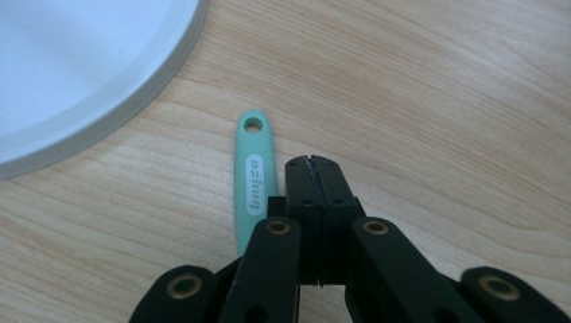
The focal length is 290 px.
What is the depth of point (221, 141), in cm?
12.9
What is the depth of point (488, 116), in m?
0.142
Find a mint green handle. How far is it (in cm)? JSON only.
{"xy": [253, 182], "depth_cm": 11.6}
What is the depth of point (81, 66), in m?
0.126
